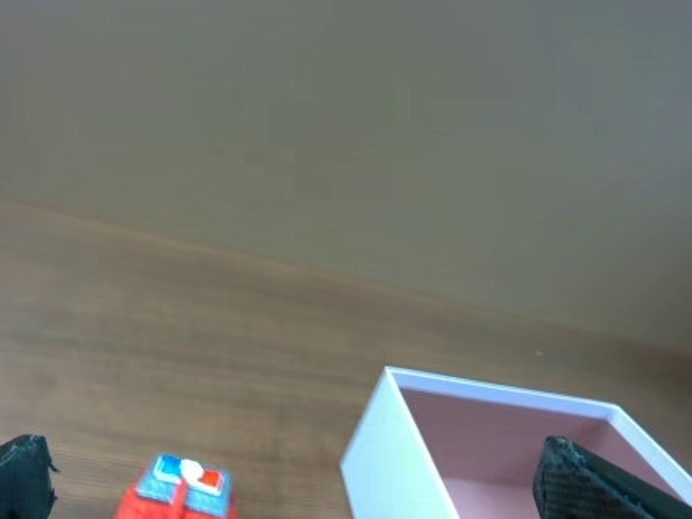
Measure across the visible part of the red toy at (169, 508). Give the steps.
Actual size ~ 4.9 cm
Edge pixels: (119, 508), (233, 508)
Size in pixels = 233 - 119 = 114 px
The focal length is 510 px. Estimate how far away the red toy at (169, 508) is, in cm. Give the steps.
Distance from the camera = focal length * actual size / size in pixels = 510 * 4.9 / 114 = 21.9 cm
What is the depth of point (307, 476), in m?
0.344
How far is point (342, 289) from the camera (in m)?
0.623
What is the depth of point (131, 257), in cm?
54.3
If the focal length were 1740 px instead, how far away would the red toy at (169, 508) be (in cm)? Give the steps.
Distance from the camera = focal length * actual size / size in pixels = 1740 * 4.9 / 114 = 74.8 cm
